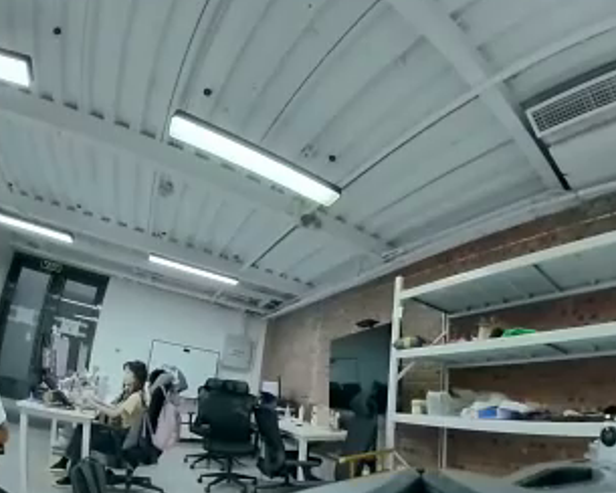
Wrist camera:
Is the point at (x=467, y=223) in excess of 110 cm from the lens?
Yes.
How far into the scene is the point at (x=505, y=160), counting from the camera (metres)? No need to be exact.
About 2.02 m.
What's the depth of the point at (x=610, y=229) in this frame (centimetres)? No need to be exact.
About 137 cm.
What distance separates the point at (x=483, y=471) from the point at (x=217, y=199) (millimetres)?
About 3475 mm.
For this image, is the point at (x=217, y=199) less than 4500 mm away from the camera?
Yes.
